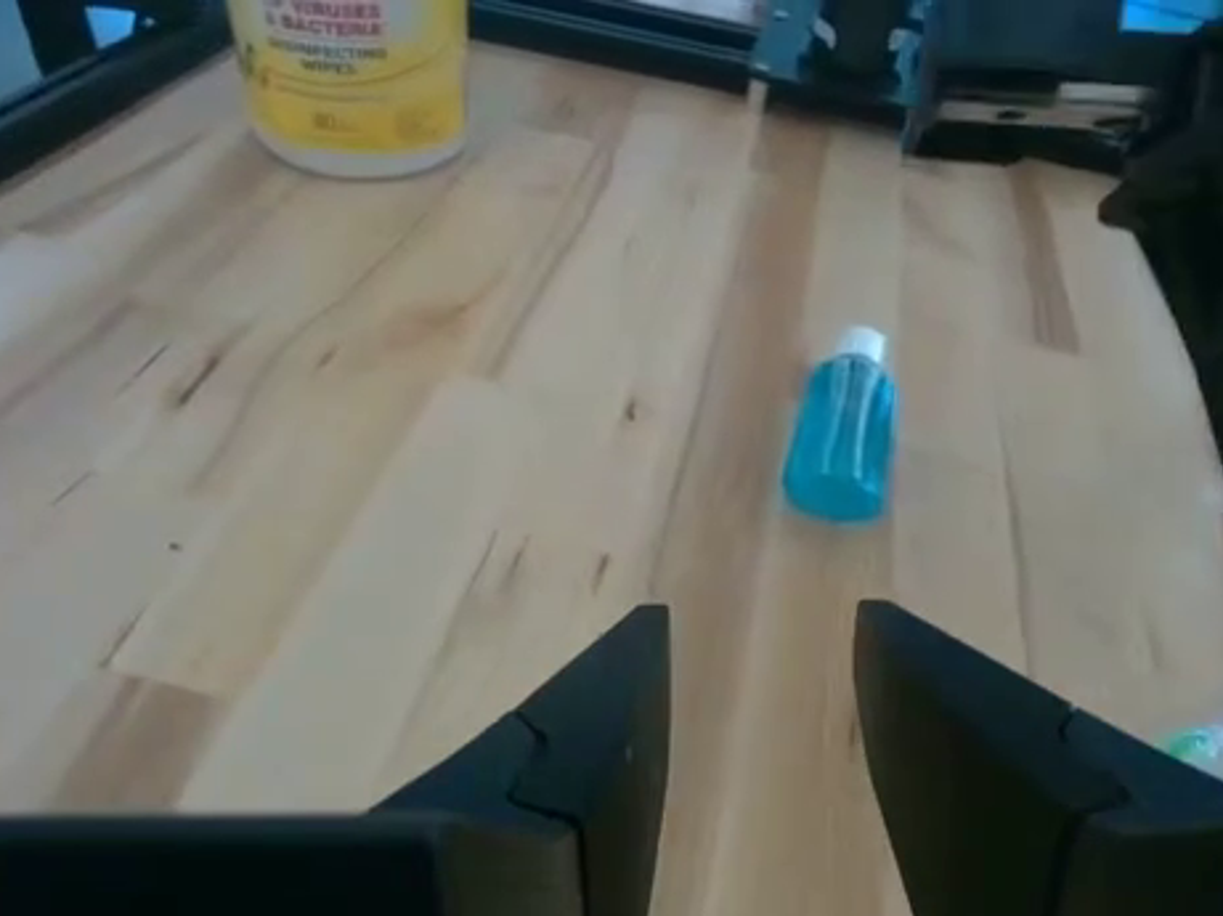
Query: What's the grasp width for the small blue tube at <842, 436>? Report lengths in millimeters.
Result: 35 mm.
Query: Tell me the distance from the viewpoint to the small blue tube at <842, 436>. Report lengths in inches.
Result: 12.0 in.
